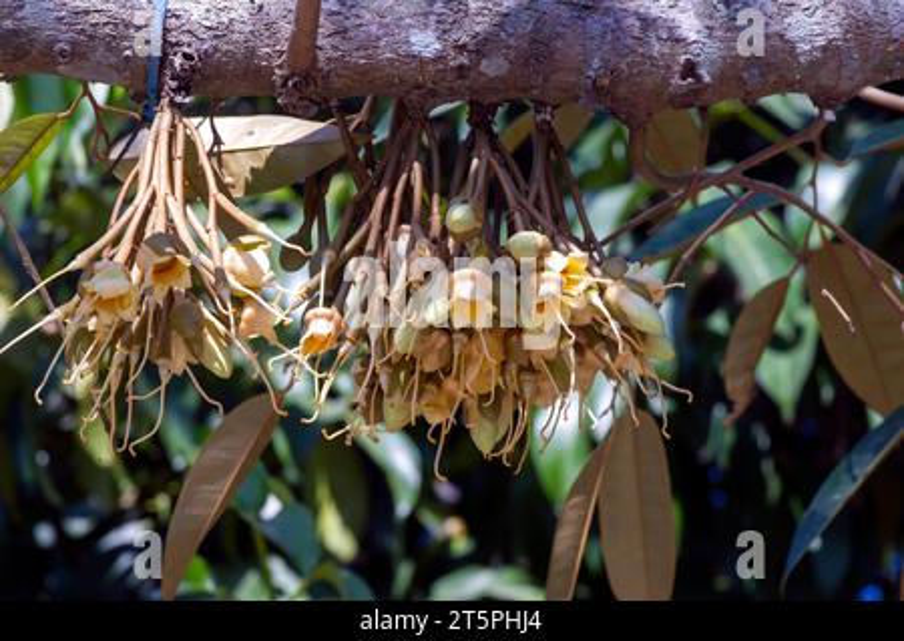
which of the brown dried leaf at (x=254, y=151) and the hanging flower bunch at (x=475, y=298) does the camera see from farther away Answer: The brown dried leaf
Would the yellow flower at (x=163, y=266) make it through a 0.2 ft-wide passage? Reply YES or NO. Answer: YES
